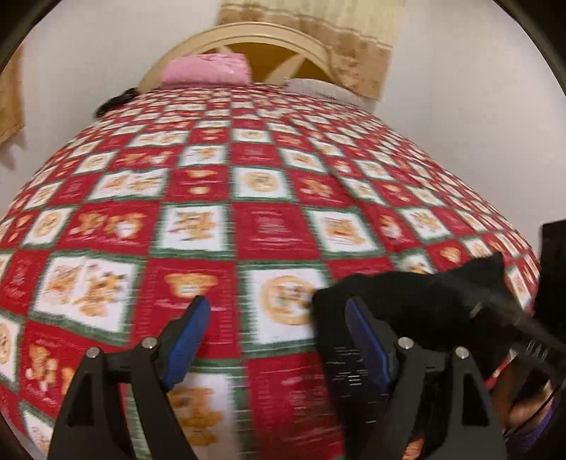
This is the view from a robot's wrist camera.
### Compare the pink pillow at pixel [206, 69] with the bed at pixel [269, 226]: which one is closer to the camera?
The bed is the nearer one.

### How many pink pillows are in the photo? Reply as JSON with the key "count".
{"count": 1}

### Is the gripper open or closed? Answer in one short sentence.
The gripper is open.

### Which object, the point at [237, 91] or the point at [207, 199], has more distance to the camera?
Looks like the point at [237, 91].

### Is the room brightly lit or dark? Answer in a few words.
Brightly lit

